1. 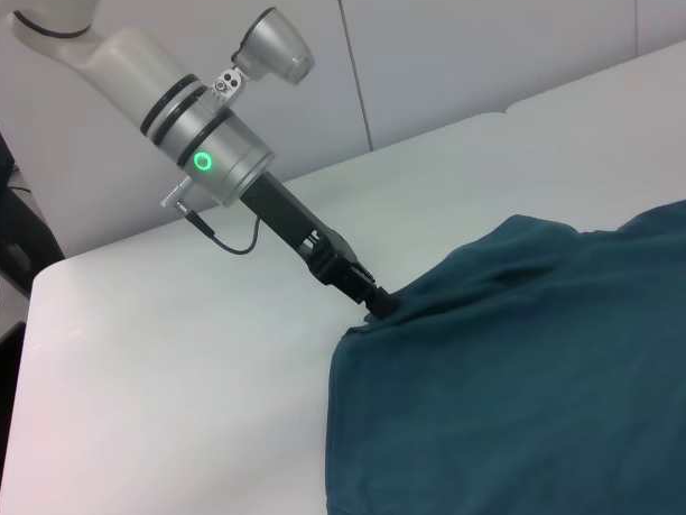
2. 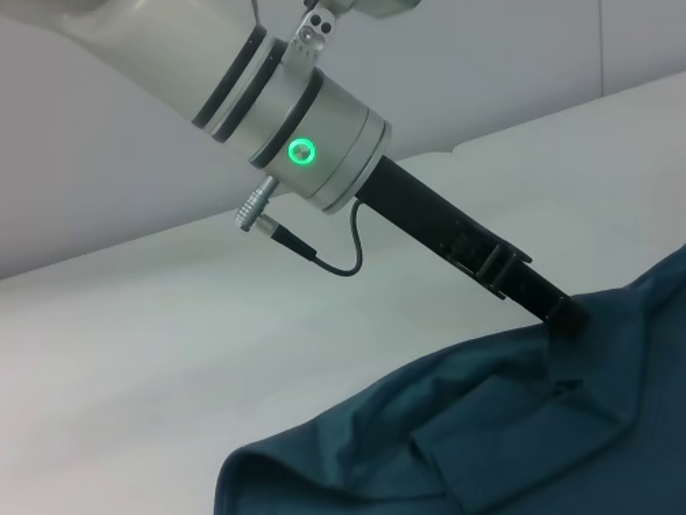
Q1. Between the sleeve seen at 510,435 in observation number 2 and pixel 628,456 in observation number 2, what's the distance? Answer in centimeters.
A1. Looks like 5.8 centimeters.

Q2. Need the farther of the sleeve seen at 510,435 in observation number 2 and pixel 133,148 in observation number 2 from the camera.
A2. Pixel 133,148 in observation number 2 is the farther one.

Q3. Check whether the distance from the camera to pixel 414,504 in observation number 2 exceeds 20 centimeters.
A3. yes

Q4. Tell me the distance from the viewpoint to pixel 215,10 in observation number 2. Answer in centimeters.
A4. Close to 39.7 centimeters.

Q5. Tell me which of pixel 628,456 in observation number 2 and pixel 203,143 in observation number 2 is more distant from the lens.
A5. Pixel 203,143 in observation number 2 is further.

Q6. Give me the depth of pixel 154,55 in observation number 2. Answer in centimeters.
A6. I'd estimate 39.2 centimeters.

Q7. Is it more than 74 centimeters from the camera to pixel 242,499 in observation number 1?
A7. no

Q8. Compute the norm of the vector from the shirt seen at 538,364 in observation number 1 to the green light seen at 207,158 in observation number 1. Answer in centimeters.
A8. Approximately 25.6 centimeters.

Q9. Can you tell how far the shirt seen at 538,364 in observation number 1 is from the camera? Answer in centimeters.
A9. 45.1 centimeters.

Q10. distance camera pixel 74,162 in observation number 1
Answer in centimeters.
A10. Looks like 75.0 centimeters.

